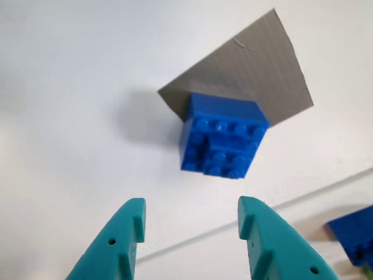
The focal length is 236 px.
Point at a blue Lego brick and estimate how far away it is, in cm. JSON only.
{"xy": [221, 141], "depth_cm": 8.9}
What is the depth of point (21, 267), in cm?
19.6
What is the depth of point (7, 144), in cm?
11.8
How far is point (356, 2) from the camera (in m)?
0.080
